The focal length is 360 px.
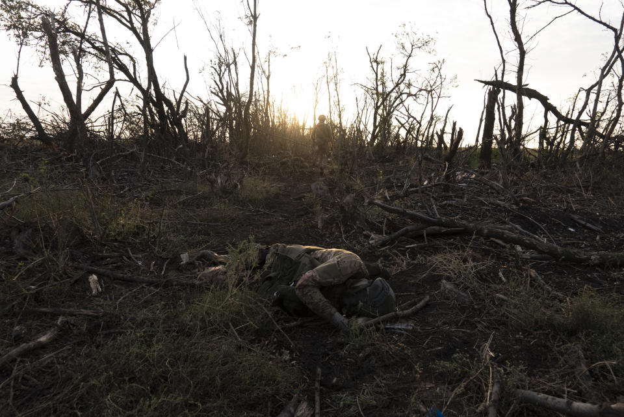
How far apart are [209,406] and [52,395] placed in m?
0.91

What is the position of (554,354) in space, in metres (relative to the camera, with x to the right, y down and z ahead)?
(1.64, 0.99, 2.47)

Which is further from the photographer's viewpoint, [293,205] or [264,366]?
[293,205]

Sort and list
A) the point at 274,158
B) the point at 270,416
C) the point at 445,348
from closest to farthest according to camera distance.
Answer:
the point at 270,416 → the point at 445,348 → the point at 274,158

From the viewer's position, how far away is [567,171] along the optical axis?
28.0ft

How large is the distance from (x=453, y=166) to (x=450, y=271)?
3437 millimetres

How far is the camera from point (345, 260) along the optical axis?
306 cm

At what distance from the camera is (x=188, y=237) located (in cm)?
499

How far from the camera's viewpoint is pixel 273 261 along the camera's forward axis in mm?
3600

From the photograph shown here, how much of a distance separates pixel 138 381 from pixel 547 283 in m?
3.63

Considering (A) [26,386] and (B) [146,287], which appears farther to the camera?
(B) [146,287]

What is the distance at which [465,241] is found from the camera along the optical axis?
4586 mm

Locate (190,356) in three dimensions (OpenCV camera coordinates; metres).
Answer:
(-0.79, 0.96, 2.37)

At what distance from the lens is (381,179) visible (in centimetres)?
682

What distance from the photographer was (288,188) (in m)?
8.90

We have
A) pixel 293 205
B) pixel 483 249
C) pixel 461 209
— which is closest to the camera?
pixel 483 249

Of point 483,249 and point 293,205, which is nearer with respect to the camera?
point 483,249

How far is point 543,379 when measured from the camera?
88.2 inches

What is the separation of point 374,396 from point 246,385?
31.0 inches

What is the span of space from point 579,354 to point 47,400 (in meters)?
3.23

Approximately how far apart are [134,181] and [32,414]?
6.46m

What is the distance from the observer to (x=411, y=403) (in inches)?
84.2

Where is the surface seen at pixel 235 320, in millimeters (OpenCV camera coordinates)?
(-617, 902, 2943)
